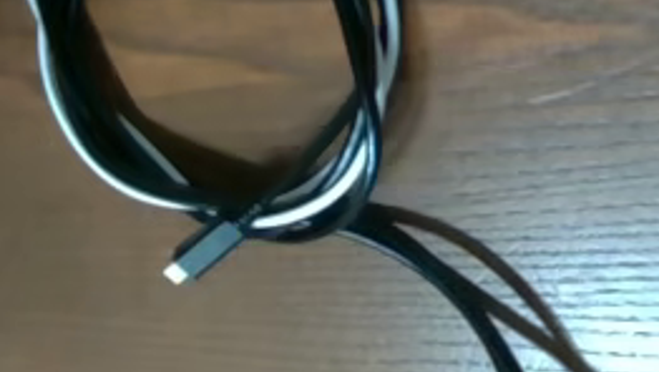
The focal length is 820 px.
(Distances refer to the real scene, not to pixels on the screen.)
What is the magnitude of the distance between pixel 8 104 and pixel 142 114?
0.06 m

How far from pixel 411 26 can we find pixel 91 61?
4.62 inches

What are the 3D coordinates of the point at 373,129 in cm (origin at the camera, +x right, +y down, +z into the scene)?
(1.2, -1.5, 21.9)

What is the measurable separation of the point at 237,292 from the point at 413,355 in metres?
0.06

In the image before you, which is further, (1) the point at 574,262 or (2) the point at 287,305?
(2) the point at 287,305

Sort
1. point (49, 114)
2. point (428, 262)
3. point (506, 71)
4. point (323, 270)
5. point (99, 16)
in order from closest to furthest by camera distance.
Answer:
point (506, 71), point (428, 262), point (323, 270), point (99, 16), point (49, 114)

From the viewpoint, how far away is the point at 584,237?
206 millimetres

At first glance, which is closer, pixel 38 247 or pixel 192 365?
pixel 192 365

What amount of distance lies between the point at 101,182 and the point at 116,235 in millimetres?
19

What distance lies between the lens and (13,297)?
1.092 feet

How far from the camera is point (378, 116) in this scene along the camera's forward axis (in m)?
0.22

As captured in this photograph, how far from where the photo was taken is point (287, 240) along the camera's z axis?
250 millimetres

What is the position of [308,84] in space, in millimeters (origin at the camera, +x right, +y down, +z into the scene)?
(-5, -29, 239)

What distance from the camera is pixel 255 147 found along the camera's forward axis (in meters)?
0.25

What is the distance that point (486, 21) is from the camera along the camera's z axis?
0.676ft

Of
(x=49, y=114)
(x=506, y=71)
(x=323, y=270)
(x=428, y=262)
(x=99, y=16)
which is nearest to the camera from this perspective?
(x=506, y=71)

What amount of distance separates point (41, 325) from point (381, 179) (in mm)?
166

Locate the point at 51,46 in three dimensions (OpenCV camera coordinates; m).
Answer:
(-0.088, -0.045, 0.276)

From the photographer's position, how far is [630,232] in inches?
7.85

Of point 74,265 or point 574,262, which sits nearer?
point 574,262

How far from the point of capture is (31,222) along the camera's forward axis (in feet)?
1.04

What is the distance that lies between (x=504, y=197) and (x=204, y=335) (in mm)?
123

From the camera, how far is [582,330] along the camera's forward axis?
0.21 metres
